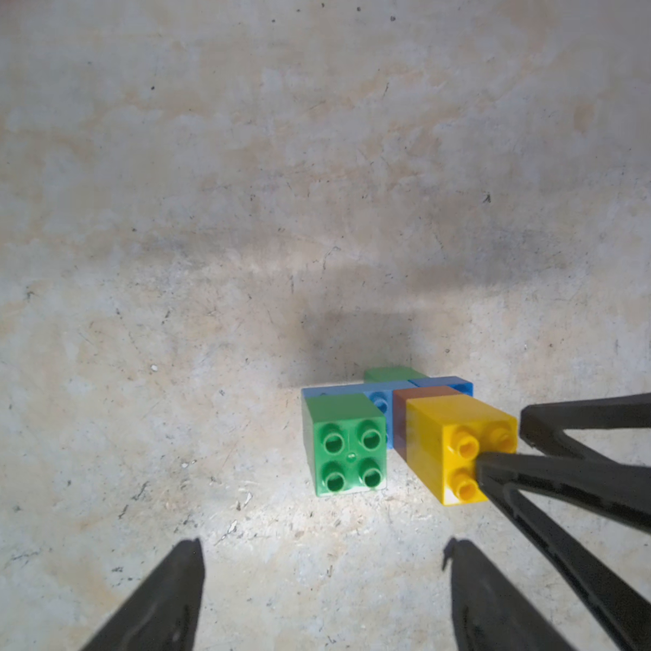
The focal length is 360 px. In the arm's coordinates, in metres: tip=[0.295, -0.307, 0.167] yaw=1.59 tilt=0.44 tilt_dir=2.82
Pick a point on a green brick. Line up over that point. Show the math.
Green brick: pixel (348, 445)
Where the gripper would land: (280, 410)
Error right in the picture ~ 0.023 m
Error up in the picture ~ 0.007 m (as if seen from straight overhead; perspective puts the point's pixel below the landing spot)
Picture right, in the arm's axes = (cos(yaw), sin(yaw)) = (cos(1.59), sin(1.59)) = (-0.019, 1.000)
Picture up, in the arm's axes = (-sin(yaw), cos(yaw)) = (-1.000, -0.019)
Move = error right * picture right + error up * picture up = 0.023 * (-0.019, 1.000) + 0.007 * (-1.000, -0.019) = (-0.007, 0.023) m
Target = tip + move = (0.295, -0.307) + (-0.007, 0.023) = (0.288, -0.284) m
Distance to move = sqrt((-0.007)**2 + 0.023**2) = 0.024 m
Lined up to begin with (within 0.02 m)? 0.024 >= 0.02, so no
